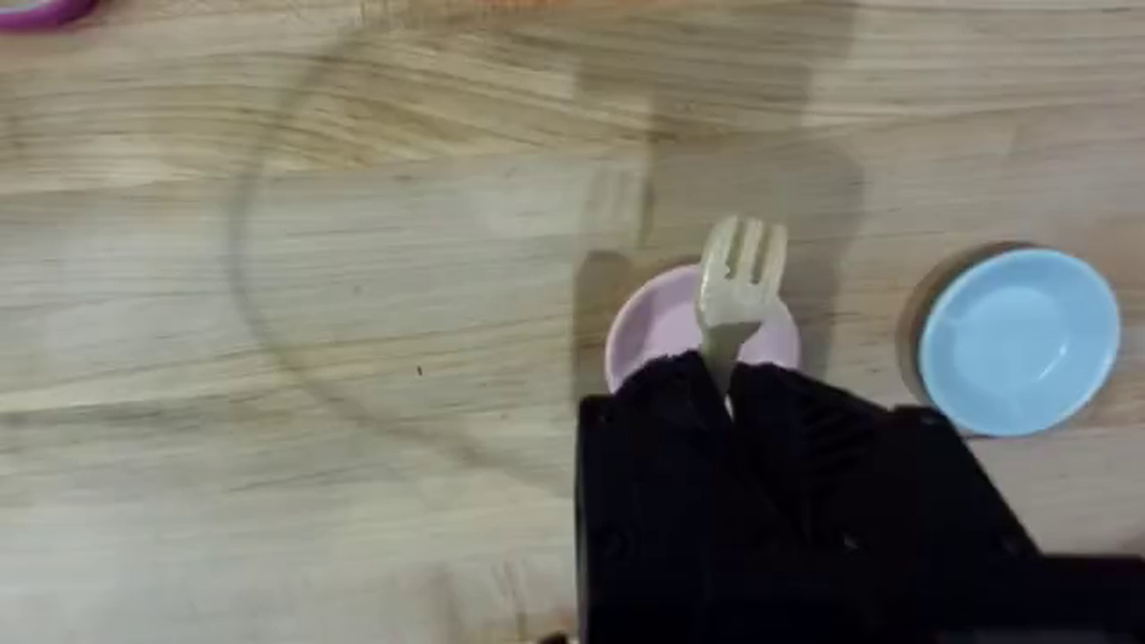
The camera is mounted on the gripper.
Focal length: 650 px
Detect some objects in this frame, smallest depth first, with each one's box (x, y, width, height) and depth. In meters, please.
pink bowl: [605, 265, 195, 127]; 0.267 m
light blue bowl: [918, 249, 202, 187]; 0.272 m

